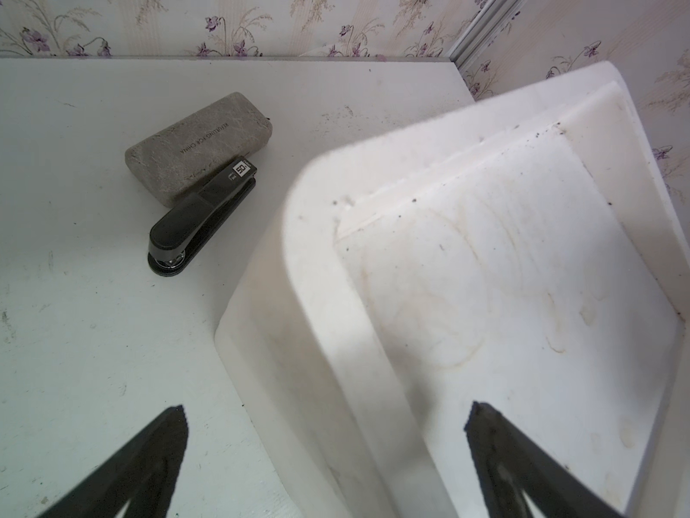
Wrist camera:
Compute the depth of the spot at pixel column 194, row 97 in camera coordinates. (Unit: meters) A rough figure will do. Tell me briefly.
The camera is separated from the spot at pixel column 194, row 97 by 0.37 meters.
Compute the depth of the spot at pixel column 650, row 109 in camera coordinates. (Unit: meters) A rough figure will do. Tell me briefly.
The camera is separated from the spot at pixel column 650, row 109 by 0.53 meters.
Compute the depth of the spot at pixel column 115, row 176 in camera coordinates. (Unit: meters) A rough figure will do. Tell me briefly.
The camera is separated from the spot at pixel column 115, row 176 by 0.30 meters.
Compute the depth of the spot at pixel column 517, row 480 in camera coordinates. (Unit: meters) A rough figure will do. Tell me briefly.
The camera is separated from the spot at pixel column 517, row 480 by 0.08 meters.
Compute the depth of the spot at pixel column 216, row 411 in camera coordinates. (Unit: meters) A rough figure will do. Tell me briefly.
The camera is separated from the spot at pixel column 216, row 411 by 0.28 meters.
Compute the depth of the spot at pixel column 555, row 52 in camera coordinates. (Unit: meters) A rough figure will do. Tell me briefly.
The camera is separated from the spot at pixel column 555, row 52 by 0.60 meters.
